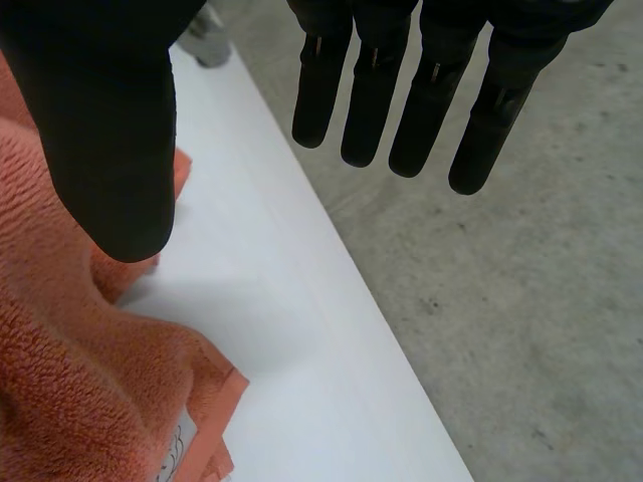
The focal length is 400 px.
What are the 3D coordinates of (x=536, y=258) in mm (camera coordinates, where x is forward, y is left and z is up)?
(504, -279, -27)

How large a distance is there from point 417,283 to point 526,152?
0.23 meters

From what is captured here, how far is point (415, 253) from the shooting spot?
0.59 m

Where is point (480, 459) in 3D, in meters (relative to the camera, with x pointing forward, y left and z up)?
(0.528, -0.219, -0.299)

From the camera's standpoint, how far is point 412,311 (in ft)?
1.93

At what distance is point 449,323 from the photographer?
1.832 ft

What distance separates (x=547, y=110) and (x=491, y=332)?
299mm

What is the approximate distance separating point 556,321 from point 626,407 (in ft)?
0.37

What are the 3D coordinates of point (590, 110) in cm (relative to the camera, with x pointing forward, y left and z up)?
(48.2, -33.5, 15.6)

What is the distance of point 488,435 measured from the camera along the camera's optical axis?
524 millimetres

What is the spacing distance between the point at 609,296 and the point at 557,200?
129 mm

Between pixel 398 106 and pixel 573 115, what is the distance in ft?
0.78

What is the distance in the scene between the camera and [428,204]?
0.58 m

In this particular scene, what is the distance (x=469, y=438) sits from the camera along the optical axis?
1.762ft

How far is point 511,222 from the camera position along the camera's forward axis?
521 mm

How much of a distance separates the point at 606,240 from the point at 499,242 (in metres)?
0.12

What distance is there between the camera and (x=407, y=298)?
59.3 centimetres

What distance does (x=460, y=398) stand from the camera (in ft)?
1.79
